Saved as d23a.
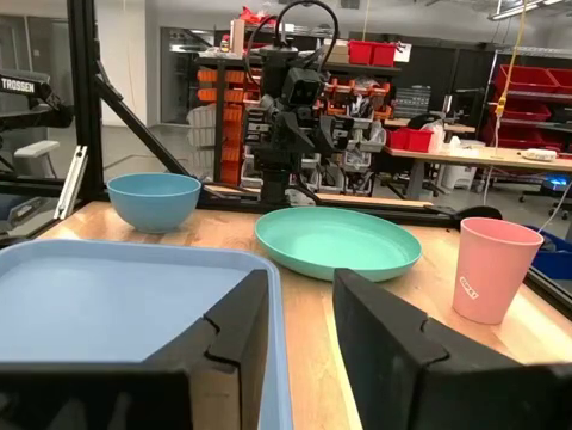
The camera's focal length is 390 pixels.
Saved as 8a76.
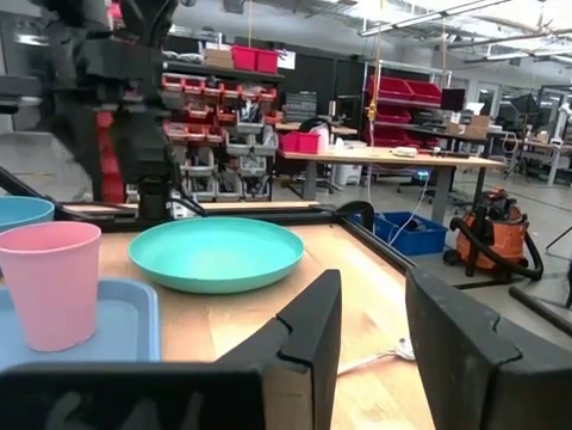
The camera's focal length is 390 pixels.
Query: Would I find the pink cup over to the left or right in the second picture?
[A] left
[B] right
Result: A
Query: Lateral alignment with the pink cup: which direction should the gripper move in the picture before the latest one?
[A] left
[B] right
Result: B
